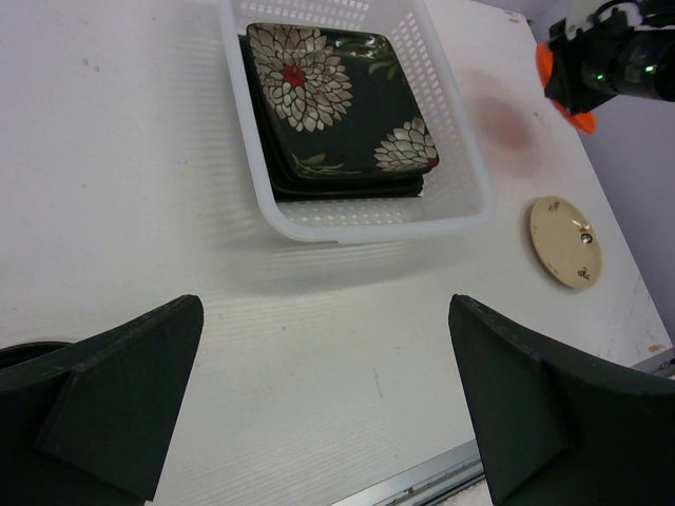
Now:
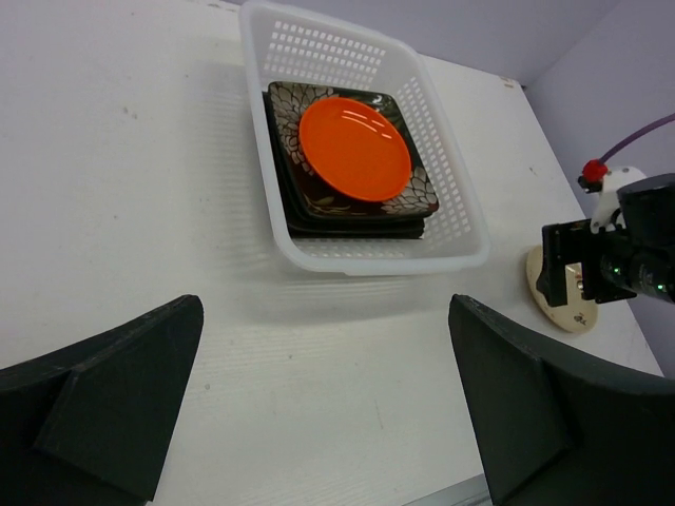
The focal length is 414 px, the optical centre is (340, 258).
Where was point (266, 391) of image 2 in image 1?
[260, 366]
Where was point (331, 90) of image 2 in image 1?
[318, 31]
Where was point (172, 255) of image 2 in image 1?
[150, 226]
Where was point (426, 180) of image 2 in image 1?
[425, 132]
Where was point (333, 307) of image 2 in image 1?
[328, 273]
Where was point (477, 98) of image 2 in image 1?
[479, 36]
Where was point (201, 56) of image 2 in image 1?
out of view
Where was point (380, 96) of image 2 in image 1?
[373, 37]
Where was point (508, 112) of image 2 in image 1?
[513, 50]
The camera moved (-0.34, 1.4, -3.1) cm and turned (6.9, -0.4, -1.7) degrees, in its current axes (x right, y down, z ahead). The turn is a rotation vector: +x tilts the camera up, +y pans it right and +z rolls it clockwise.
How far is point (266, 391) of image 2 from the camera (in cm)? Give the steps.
Same point in image 1: (260, 366)
Lens distortion: small
Without the rotation = (260, 366) rotated by (-6.9, 0.4, 1.7) degrees = (256, 419)
Disparity in y = 419 − 391 = 28 px
Pixels from centre = 419 − 258 = 161 px
Depth = (focal length × move down − pixels from centre × move ahead) ÷ disparity = (414 × 1.4 − 161 × (-3.1)) ÷ 28 = (579.6 − (-499.1)) ÷ 28 = 1078.7 ÷ 28 = 38.5 cm
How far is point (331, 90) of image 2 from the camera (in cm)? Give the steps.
Same point in image 1: (318, 31)
Lens distortion: small
Without the rotation = (318, 31) rotated by (-6.9, 0.4, 1.7) degrees = (328, 92)
Disparity in x = 328 − 331 = -3 px, too small to triangulate
Depth by eye ≈ 51.8 cm
